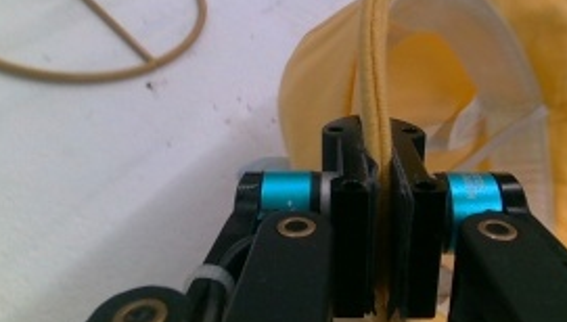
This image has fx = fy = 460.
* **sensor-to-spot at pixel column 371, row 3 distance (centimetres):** 12
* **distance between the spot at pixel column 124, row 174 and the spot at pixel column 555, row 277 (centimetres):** 21
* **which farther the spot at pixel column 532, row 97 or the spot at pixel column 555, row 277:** spot at pixel column 532, row 97
